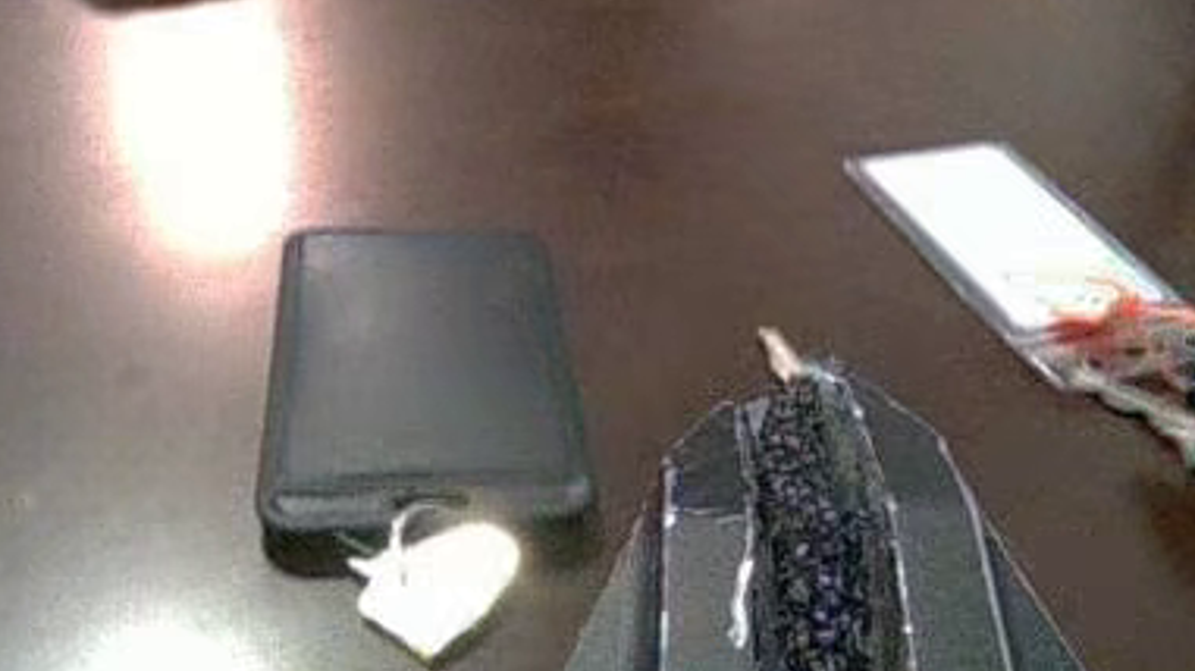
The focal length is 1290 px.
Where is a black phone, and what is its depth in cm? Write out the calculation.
Pixel: (421, 374)
Edges: (268, 396), (570, 360)
Apparent size = sqrt((570 - 268)^2 + (396 - 360)^2) = 304 px
Physical size ≈ 6.8 cm
Distance = focal length * physical size / apparent size = 1290 * 6.8 / 304 = 28.9 cm
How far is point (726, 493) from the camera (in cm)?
9.2
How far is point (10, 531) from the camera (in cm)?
24.8
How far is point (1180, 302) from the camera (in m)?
0.36
